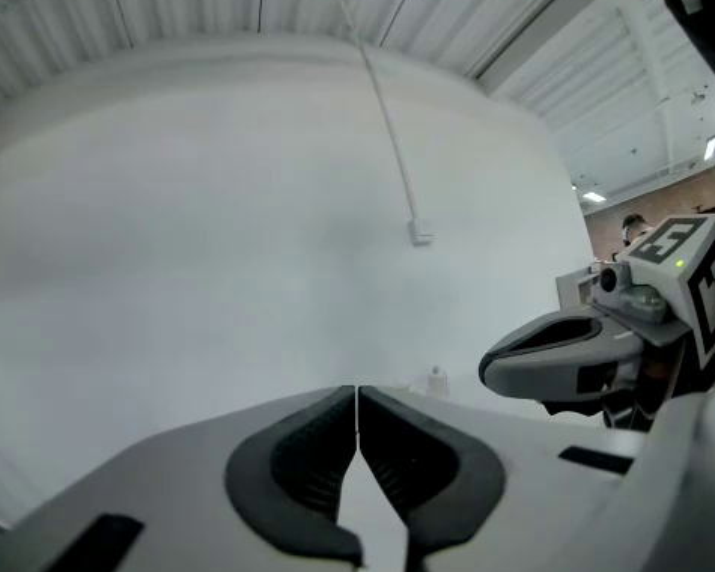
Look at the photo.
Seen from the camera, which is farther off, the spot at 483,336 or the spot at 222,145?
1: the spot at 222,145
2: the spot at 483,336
2: the spot at 483,336
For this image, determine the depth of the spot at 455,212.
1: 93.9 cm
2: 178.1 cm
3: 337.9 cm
1: 93.9 cm
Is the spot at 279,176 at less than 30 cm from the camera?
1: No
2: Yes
1: No
